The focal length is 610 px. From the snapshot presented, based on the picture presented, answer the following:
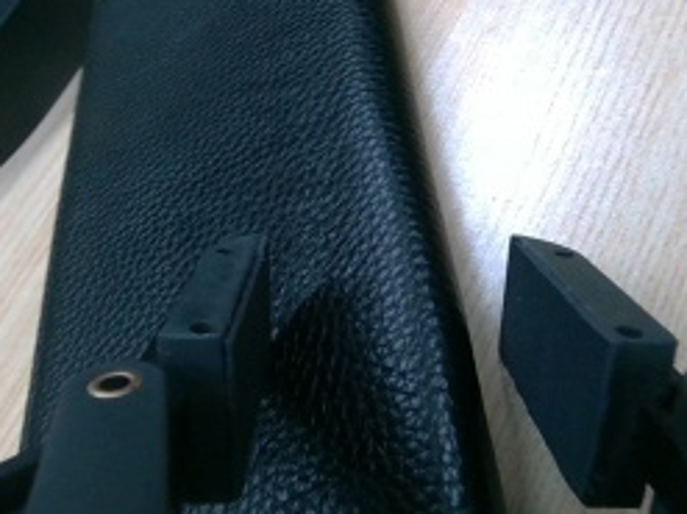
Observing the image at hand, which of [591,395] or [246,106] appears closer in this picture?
[591,395]

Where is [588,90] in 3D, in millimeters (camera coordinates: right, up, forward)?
(51, 35, 126)

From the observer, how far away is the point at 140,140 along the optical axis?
0.160 meters

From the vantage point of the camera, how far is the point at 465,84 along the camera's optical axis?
0.140 m

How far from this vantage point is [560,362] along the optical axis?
0.255 feet

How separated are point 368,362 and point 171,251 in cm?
5.7

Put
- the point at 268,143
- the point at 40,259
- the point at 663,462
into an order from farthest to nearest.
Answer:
the point at 40,259 → the point at 268,143 → the point at 663,462

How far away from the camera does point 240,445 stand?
0.253 feet

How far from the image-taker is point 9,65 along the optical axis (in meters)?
0.198

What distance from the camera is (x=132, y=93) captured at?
0.560 feet

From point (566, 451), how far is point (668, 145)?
67 millimetres

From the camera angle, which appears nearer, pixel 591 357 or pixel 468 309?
pixel 591 357

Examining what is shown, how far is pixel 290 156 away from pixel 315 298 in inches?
1.46

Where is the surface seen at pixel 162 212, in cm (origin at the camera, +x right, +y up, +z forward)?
(-4.2, 1.0, 13.8)

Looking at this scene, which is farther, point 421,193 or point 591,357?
point 421,193

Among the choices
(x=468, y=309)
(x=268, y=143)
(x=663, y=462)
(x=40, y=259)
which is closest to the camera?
(x=663, y=462)

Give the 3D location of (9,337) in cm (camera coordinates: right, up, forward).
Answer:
(-9.6, -2.3, 17.2)

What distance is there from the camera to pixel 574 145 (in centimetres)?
12.3

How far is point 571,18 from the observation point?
136 mm

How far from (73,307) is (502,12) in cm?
12.2

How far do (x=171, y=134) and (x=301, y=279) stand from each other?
0.232 feet

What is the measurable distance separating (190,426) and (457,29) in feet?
0.386

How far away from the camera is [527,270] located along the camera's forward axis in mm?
86
